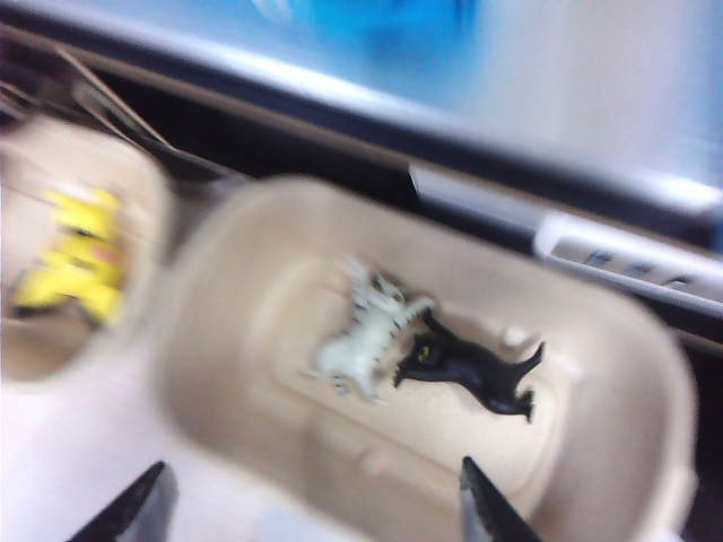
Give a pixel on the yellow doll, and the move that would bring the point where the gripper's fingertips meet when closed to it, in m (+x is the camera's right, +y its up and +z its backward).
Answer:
(73,262), offset (-0.130, 0.040, -0.149)

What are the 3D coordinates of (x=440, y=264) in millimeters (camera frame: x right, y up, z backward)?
(28, 2, -202)

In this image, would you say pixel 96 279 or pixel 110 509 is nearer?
pixel 110 509

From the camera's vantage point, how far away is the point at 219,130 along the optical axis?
0.23 m

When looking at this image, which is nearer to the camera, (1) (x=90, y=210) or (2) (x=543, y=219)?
(2) (x=543, y=219)

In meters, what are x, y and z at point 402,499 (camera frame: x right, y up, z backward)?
(0.015, -0.098, -0.218)

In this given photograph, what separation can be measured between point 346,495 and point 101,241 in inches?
6.52

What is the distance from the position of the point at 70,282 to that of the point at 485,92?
212 mm

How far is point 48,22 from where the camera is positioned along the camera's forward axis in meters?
0.16

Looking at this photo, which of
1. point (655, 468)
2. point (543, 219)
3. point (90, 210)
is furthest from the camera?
point (90, 210)

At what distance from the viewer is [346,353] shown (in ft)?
0.77

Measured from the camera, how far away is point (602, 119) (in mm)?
118

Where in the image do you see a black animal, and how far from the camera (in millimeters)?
(468, 363), 211 millimeters

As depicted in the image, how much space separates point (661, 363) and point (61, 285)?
0.25m

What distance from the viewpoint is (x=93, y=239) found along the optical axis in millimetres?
249

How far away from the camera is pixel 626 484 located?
0.576ft

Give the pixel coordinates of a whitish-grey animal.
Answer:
(364,333)

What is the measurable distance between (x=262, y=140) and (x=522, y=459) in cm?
17.4

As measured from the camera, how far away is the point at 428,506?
216 mm

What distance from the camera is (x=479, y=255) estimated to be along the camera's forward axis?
0.19 m
